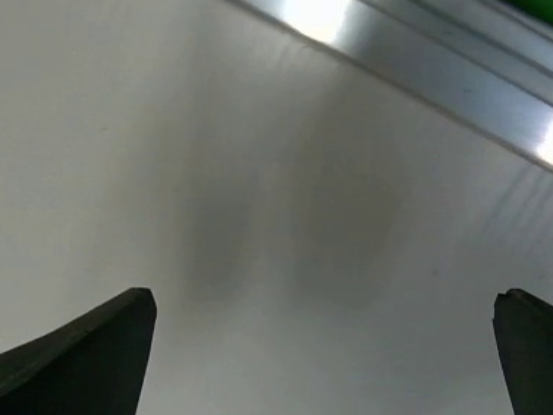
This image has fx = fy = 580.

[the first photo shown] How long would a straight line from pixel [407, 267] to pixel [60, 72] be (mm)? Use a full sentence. Pixel [60, 72] lies at a distance from pixel [407, 267] of about 137 millimeters.
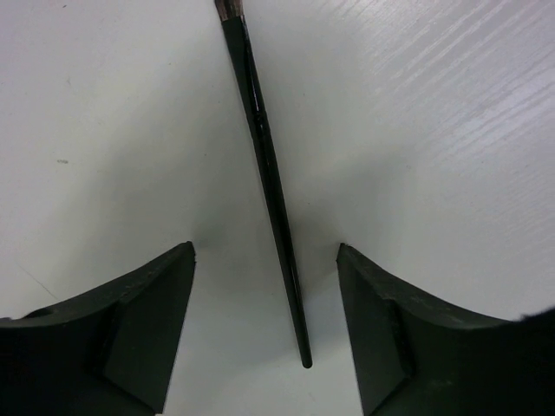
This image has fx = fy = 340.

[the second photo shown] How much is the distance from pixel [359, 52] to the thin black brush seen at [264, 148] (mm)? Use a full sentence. The direct distance between pixel [359, 52] and the thin black brush seen at [264, 148] works out to 47 millimeters.
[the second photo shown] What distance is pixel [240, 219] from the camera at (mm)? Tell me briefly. Along the camera's viewing axis, pixel [240, 219] is 148 millimeters out.
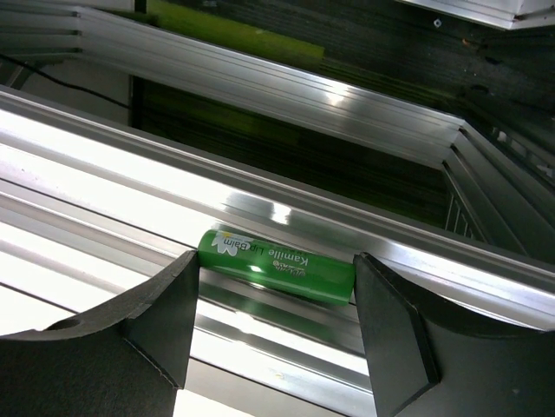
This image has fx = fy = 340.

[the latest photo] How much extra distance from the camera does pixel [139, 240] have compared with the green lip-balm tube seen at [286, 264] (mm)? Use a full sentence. Along the optical axis, pixel [139, 240] is offset behind the green lip-balm tube seen at [286, 264] by 26 millimeters.
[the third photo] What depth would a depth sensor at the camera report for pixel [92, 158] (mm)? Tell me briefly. Looking through the camera, pixel [92, 158] is about 164 millimeters away.
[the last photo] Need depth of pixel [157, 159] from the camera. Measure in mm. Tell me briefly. The depth of pixel [157, 159] is 156 millimeters.
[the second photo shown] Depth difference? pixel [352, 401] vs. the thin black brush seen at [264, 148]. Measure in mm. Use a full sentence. Compared with the thin black brush seen at [264, 148], pixel [352, 401] is farther from the lens by 64 millimeters.
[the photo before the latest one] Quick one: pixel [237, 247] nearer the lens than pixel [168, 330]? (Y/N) N
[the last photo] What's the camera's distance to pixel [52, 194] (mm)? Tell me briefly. From the lens, pixel [52, 194] is about 176 millimeters away.
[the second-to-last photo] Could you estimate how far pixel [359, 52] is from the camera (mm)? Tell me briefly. Pixel [359, 52] is at a depth of 116 millimeters.
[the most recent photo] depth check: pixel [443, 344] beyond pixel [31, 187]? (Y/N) N
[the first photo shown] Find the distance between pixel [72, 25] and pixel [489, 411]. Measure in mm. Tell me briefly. Between pixel [72, 25] and pixel [489, 411], the distance is 208 millimeters.
